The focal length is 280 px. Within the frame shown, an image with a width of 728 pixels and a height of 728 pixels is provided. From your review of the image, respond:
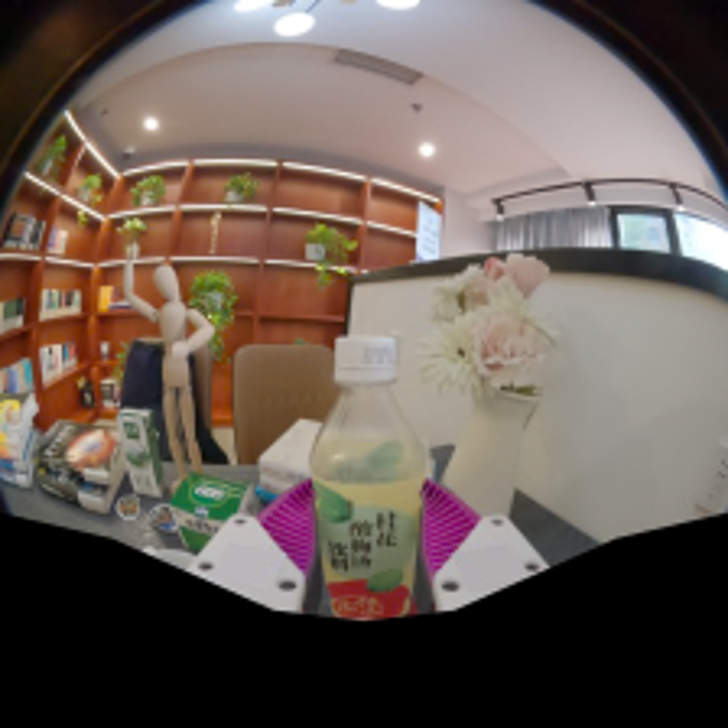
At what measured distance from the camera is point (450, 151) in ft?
5.68

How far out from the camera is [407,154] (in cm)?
188.2

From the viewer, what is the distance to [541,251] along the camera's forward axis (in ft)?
1.25

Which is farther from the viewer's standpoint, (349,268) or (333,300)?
(333,300)

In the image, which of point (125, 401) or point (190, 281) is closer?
point (125, 401)

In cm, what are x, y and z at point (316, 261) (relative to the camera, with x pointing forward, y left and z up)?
(206.5, 37.6, 77.2)

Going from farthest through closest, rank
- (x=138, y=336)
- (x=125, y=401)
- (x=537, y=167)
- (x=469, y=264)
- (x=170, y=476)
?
(x=138, y=336)
(x=537, y=167)
(x=125, y=401)
(x=469, y=264)
(x=170, y=476)

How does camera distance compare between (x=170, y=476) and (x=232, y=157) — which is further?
(x=232, y=157)

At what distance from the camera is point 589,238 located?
5.244 feet

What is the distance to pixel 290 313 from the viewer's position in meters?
2.27

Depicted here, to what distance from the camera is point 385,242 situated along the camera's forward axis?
96.38 inches

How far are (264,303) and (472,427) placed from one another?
2155mm

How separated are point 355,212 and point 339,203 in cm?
17.6

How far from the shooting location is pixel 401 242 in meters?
2.51

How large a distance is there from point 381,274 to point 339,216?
1449 mm

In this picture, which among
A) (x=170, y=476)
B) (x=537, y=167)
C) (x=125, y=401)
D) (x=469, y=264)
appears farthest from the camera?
(x=537, y=167)

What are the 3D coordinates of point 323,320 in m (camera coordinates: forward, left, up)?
(2.398, 0.364, 0.361)

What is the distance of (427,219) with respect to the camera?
2.666ft

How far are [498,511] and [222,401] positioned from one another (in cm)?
241.4

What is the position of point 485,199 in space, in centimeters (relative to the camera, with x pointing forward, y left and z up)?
(231.0, -119.9, 162.4)

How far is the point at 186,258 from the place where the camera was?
5.861 ft

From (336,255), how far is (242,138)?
134.9cm

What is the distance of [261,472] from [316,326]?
2.12 metres
